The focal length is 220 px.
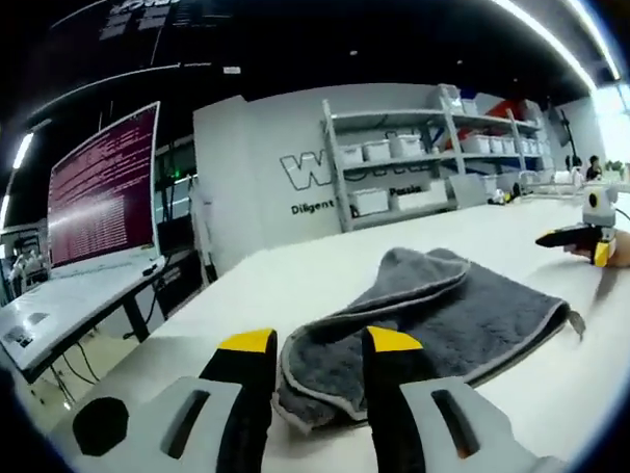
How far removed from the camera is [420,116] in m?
2.260

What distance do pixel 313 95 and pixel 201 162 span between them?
1778 millimetres

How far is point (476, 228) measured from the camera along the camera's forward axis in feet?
1.991

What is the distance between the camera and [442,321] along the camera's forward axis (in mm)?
195

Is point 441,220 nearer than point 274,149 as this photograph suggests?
Yes

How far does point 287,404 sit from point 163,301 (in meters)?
2.132

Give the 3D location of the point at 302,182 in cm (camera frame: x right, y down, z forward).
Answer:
(-16.6, -68.7, 274.7)

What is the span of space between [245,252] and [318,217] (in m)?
1.008

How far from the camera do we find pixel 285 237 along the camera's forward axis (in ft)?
9.213

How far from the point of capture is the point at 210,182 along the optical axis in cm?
247.4

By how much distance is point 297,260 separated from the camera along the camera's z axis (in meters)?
0.712

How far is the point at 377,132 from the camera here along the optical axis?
2.679 meters

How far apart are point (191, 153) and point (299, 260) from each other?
343.5cm

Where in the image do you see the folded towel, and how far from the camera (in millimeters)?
(428, 317), 210 millimeters

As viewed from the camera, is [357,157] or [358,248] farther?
[357,157]

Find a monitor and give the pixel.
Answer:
(100, 192)

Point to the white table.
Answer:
(292, 270)

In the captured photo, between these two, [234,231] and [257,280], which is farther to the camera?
[234,231]

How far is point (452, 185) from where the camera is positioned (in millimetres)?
1911

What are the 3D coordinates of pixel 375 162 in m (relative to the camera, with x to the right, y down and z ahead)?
(0.643, -0.782, 2.185)
